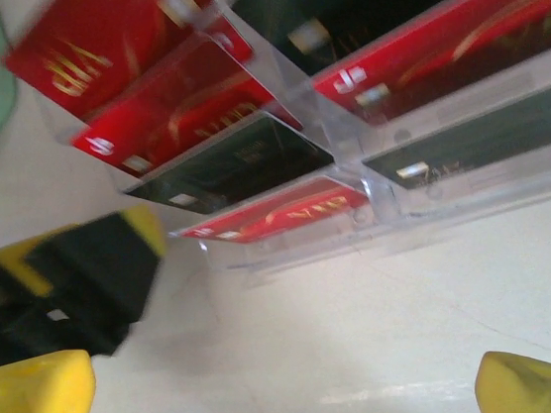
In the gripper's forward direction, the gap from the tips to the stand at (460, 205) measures nine centimetres.
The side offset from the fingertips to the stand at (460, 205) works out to eight centimetres to the right.
